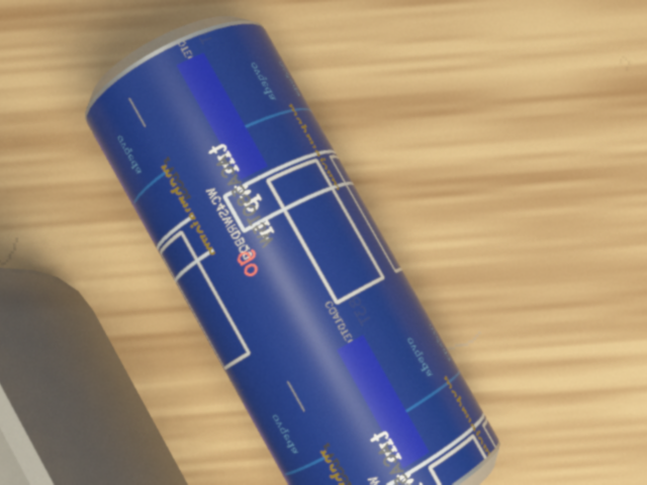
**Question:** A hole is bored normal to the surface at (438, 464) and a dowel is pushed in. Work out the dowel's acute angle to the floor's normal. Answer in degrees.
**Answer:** 23°

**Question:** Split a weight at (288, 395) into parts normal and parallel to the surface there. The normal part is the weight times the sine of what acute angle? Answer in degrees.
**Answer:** 62°

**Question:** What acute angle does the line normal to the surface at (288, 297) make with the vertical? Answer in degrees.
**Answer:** 1°

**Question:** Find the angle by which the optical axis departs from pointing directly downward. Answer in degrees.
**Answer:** 6°

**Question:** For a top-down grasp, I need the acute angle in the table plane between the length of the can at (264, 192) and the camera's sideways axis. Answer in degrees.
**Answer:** 61°

